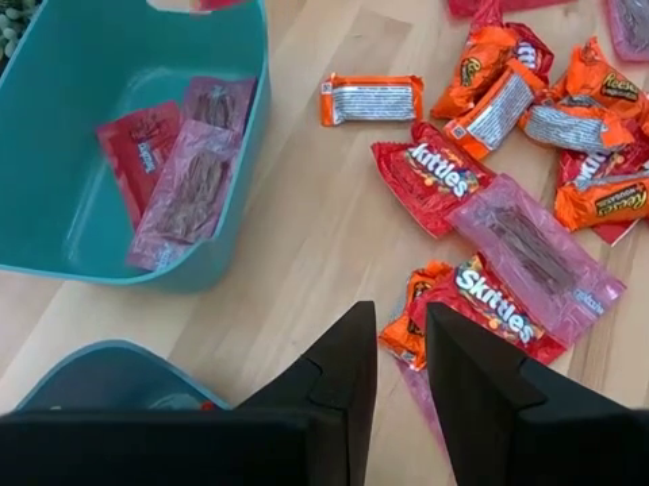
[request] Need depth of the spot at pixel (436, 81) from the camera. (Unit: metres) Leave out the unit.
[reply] 0.338
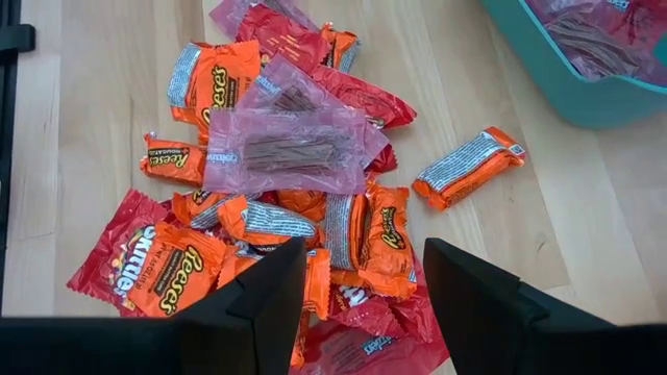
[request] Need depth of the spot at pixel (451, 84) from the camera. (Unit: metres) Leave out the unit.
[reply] 0.262
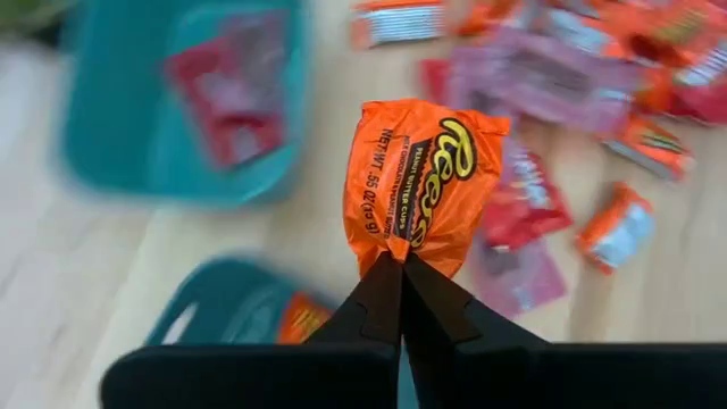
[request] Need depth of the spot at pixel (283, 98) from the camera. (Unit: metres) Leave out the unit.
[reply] 0.300
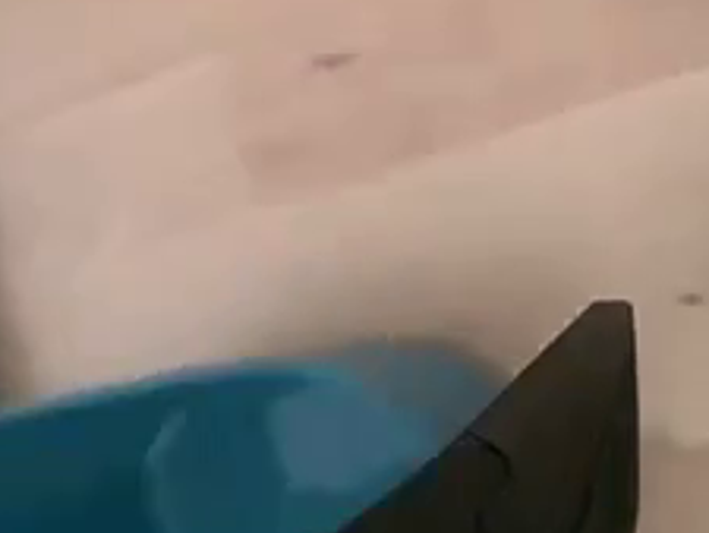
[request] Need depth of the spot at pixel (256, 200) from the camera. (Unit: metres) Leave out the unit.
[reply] 0.308
